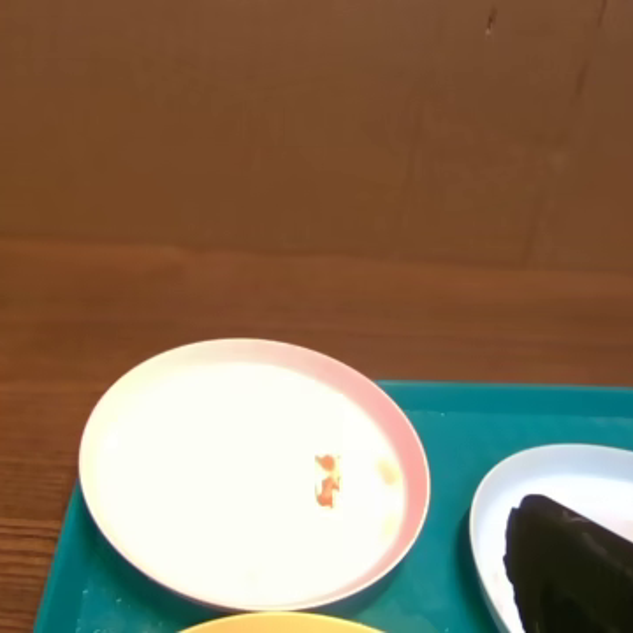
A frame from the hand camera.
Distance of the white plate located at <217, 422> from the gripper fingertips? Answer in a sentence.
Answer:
I estimate 25.8 cm.
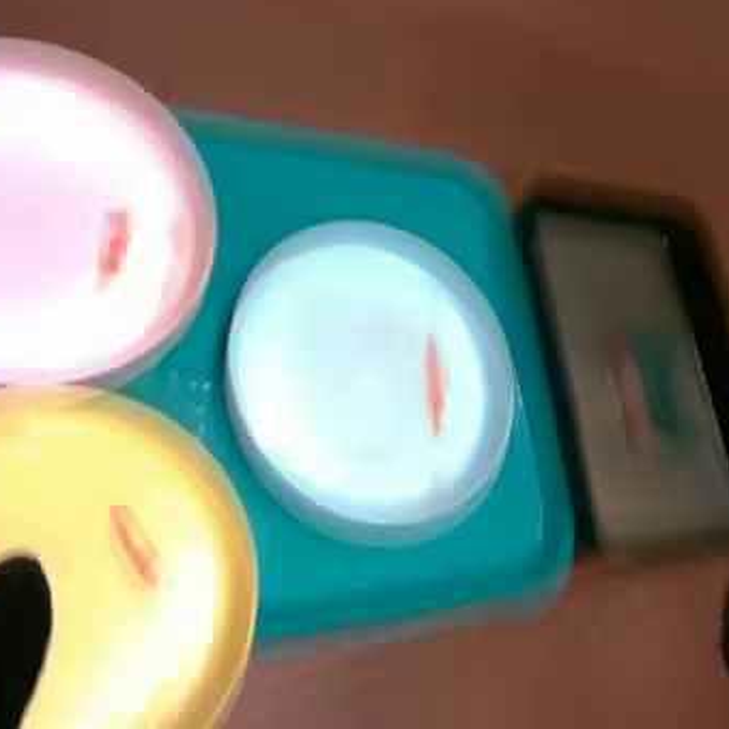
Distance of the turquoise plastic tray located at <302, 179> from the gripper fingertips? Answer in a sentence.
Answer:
I estimate 39.8 cm.
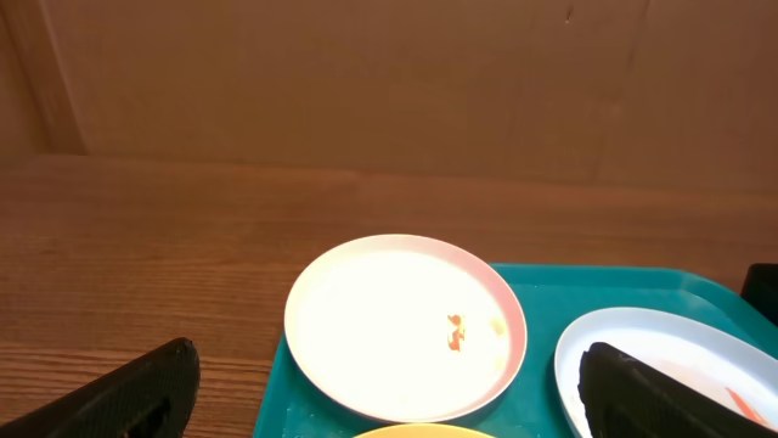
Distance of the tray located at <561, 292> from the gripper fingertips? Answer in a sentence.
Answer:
I estimate 33.5 cm.
